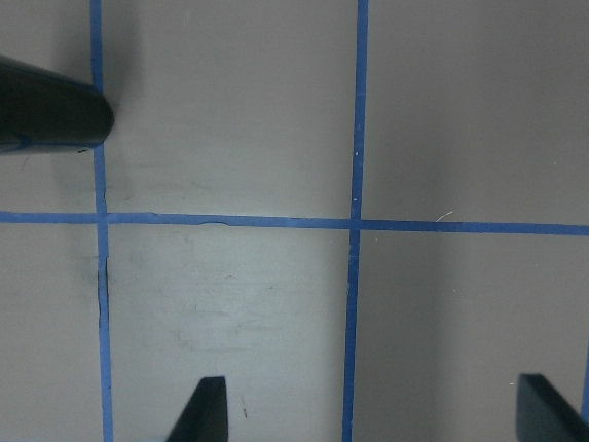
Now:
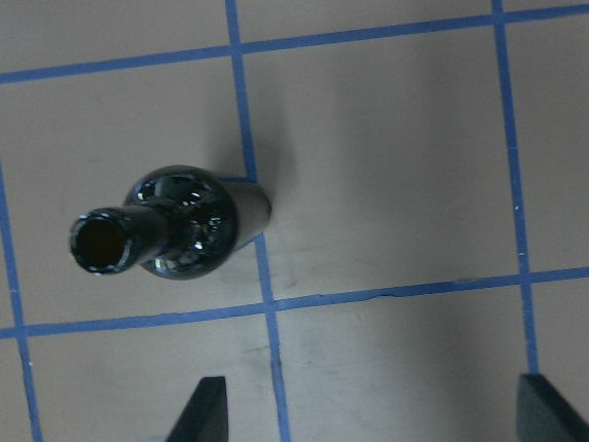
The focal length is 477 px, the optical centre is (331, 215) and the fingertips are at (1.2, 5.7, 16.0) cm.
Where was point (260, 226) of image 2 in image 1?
[99, 134]
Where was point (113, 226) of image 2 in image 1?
out of view
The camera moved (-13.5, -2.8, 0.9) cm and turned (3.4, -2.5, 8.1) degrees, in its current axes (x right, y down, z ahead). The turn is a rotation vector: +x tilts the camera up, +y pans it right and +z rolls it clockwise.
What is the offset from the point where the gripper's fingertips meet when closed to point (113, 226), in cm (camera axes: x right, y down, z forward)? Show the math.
Match in image 1: out of view, so can't triangulate
Depth ≈ 19.8 cm
Right of the camera = (x - centre x) × depth / focal length = (113 - 331) × 19.8 / 477 = -9.0 cm
Down from the camera = (y - centre y) × depth / focal length = (226 - 215) × 19.8 / 477 = 0.5 cm
From the fingertips = (right, down, depth) - fingertips = (-9.0, 0.5, 19.8) - (1.2, 5.7, 16.0) = (-10.2, -5.2, 3.8) cm
Between the fingers? no
